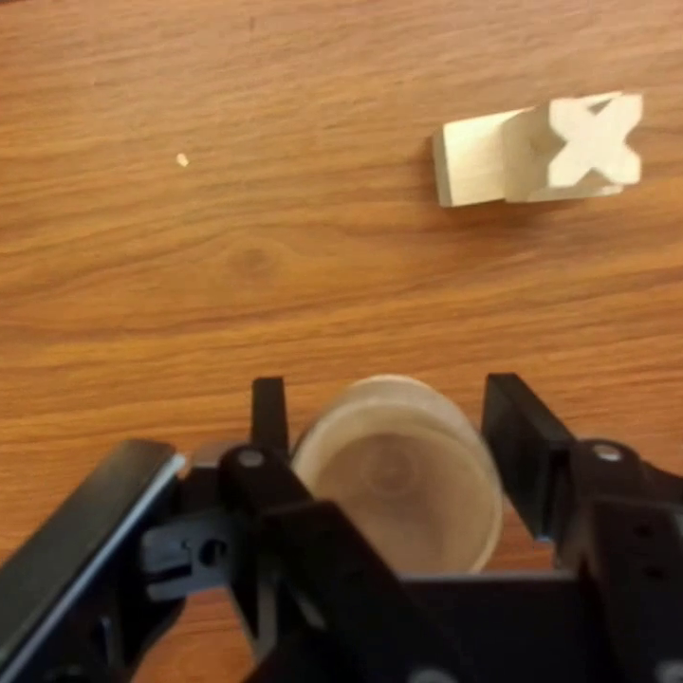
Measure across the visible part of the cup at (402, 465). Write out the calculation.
Physical size ~ 4.8 cm
Edge pixels: (333, 402), (494, 550)
Apparent size = sqrt((494 - 333)**2 + (550 - 402)**2) = 219 px
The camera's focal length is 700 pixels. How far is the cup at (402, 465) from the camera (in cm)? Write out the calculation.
Depth = focal length * physical size / apparent size = 700 * 4.8 / 219 = 15.3 cm
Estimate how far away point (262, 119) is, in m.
0.282
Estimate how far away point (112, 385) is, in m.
0.306
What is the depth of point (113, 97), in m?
0.285
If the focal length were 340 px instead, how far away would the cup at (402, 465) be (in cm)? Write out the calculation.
Depth = focal length * physical size / apparent size = 340 * 4.8 / 219 = 7.5 cm
